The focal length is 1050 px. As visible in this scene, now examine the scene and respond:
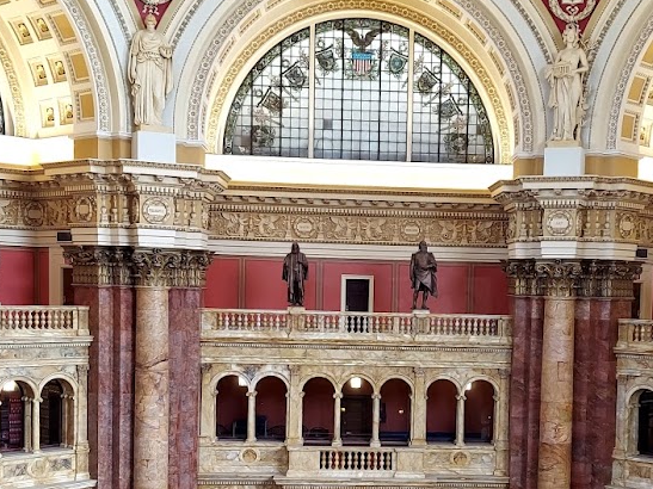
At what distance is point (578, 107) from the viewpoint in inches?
1123

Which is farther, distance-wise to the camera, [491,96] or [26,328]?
[491,96]

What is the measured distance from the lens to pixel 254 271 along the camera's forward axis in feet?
107

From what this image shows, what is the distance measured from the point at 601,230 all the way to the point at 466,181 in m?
5.85

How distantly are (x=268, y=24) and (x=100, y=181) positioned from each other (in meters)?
7.63

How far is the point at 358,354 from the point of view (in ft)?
97.9

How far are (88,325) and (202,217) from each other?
4232 mm

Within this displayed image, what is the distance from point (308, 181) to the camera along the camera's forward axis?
108 ft

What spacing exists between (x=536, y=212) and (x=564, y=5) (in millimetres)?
5651

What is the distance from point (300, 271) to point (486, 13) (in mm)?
8860

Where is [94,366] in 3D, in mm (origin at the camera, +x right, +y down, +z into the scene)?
(-6243, 3341, 28653)

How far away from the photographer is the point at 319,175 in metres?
33.4

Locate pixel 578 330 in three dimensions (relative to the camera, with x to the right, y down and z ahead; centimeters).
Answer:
(705, 241, 2873)

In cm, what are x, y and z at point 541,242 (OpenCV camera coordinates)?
(596, -5, 2876)

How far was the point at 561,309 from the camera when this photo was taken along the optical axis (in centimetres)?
2864

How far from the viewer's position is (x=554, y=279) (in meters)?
28.7

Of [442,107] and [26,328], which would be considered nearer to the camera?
[26,328]

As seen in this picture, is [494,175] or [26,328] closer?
[26,328]

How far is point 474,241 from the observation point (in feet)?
106

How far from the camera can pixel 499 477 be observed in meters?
29.4

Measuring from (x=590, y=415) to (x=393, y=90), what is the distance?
39.9 ft
